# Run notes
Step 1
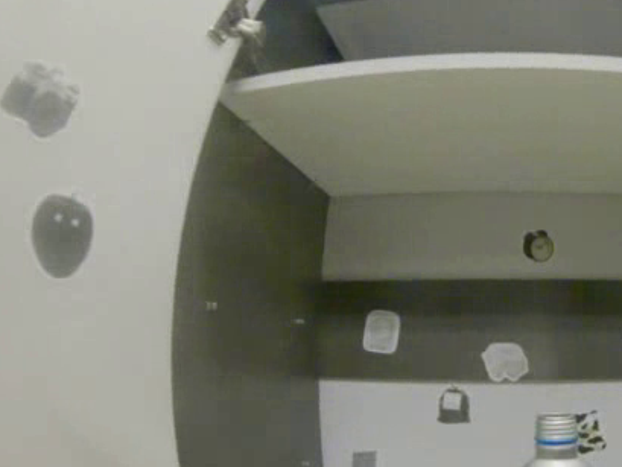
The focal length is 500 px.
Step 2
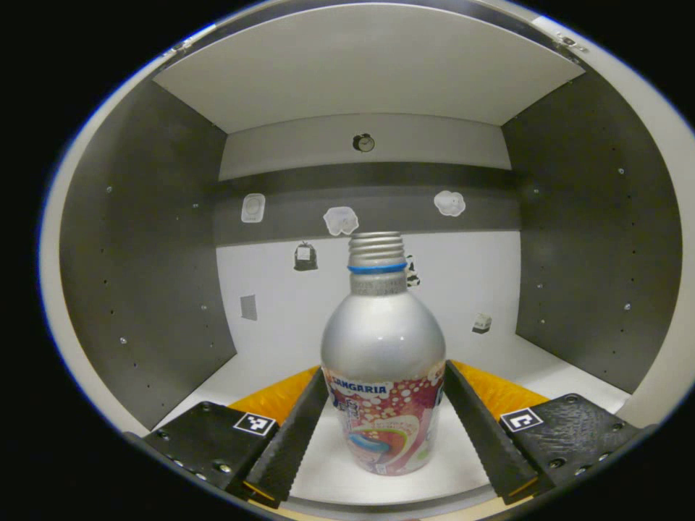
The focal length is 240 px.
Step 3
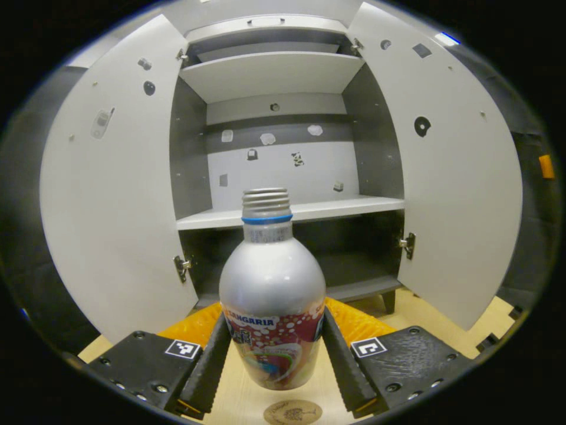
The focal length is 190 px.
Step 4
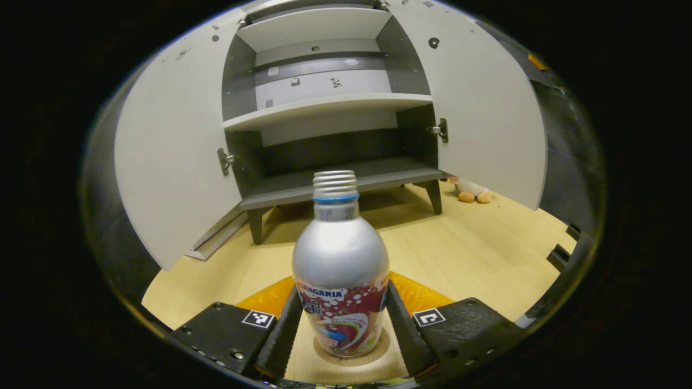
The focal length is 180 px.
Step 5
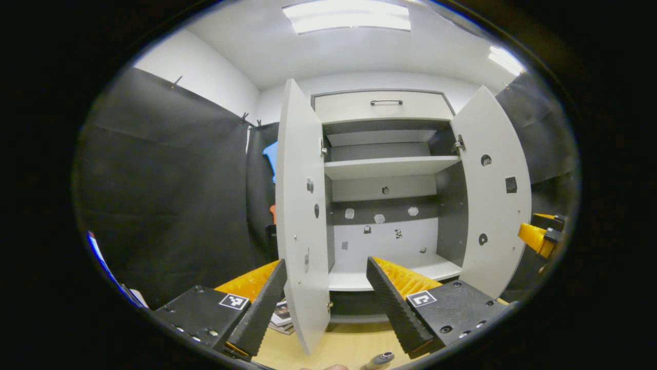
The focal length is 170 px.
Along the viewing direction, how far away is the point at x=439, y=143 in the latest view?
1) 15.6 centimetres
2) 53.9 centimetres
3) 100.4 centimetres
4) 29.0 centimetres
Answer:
2) 53.9 centimetres
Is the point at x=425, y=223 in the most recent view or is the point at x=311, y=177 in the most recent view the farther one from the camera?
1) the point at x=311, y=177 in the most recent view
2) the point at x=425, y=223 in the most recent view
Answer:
2) the point at x=425, y=223 in the most recent view
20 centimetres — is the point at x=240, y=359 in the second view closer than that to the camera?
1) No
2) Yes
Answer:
1) No
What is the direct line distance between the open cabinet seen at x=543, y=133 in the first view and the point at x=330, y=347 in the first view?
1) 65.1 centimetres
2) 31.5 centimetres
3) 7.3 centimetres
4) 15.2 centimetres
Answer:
2) 31.5 centimetres
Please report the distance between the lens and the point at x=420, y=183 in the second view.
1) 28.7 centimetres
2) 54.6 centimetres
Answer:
1) 28.7 centimetres
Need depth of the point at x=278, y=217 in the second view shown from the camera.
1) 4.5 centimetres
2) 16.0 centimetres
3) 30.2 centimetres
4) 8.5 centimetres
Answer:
3) 30.2 centimetres
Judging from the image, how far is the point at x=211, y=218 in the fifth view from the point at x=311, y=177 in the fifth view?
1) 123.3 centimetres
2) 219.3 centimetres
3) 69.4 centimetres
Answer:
3) 69.4 centimetres
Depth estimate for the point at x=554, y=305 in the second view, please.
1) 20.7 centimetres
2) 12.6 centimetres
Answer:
1) 20.7 centimetres
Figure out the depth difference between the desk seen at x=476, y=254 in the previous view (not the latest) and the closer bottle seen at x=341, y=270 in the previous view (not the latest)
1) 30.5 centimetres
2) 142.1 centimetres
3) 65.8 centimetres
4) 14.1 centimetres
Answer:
4) 14.1 centimetres
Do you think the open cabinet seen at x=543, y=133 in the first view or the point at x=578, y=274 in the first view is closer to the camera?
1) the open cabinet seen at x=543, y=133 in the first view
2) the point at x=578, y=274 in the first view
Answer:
1) the open cabinet seen at x=543, y=133 in the first view
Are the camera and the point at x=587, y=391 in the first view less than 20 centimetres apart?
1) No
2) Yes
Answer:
1) No
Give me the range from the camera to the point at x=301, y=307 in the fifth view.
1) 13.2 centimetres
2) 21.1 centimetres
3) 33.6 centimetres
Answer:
2) 21.1 centimetres
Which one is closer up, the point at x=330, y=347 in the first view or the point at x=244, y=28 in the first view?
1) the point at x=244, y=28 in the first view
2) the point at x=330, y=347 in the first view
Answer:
1) the point at x=244, y=28 in the first view
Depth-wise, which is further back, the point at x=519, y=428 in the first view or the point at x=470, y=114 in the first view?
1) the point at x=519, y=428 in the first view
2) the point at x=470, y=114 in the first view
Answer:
1) the point at x=519, y=428 in the first view
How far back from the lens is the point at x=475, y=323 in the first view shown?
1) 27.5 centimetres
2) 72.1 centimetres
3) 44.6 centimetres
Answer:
3) 44.6 centimetres
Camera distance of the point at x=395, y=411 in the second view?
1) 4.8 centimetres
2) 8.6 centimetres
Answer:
2) 8.6 centimetres
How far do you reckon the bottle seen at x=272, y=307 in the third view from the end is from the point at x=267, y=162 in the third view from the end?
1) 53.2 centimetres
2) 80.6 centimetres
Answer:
1) 53.2 centimetres
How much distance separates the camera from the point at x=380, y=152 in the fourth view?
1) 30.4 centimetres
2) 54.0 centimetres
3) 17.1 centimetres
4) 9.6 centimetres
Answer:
2) 54.0 centimetres
